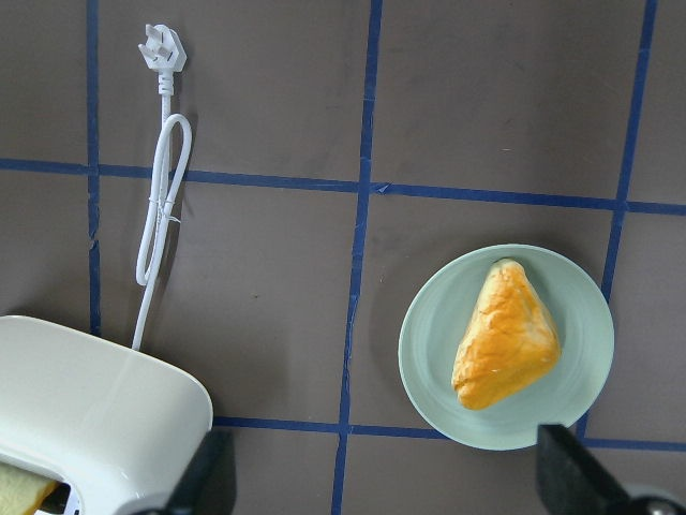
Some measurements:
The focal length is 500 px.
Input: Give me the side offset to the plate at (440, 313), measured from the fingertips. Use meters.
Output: Close to 0.075 m right.
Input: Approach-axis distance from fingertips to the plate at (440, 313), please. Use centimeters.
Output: Around 30.3 cm forward.
